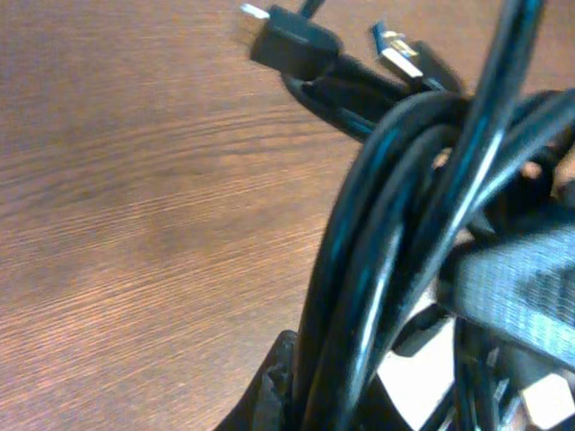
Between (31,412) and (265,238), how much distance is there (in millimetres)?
164

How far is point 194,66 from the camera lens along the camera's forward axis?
11.85 inches

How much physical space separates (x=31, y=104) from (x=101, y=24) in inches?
2.98

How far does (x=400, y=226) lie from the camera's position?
6.7 centimetres

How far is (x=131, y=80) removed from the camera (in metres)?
0.281

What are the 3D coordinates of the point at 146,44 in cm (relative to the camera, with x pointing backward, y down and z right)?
(-29.2, -12.3, -10.1)

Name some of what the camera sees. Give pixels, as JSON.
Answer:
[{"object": "cords", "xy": [398, 240]}]

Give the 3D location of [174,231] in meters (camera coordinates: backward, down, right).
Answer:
(-0.267, 0.011, -0.074)

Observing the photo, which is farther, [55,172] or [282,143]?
[282,143]

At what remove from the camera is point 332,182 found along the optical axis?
0.321 metres

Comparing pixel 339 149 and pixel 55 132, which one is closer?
pixel 55 132

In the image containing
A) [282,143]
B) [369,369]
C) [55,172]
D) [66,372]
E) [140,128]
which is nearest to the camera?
[369,369]

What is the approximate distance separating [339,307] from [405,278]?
0.042 ft

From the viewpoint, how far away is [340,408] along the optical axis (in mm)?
61

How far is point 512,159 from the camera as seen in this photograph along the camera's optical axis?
2.76 inches

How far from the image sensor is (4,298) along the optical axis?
228 millimetres

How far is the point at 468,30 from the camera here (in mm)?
438

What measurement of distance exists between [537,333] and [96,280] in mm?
235
